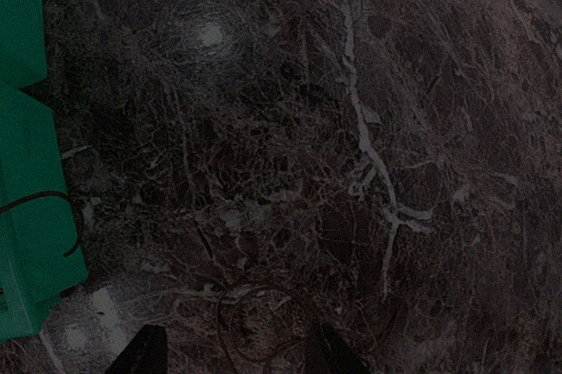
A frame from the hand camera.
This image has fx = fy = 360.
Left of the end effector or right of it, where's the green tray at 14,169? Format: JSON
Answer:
{"estimate": "left"}
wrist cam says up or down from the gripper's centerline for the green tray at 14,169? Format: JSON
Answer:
{"estimate": "up"}
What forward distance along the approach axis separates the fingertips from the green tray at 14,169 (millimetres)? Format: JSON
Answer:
{"estimate_mm": 54}
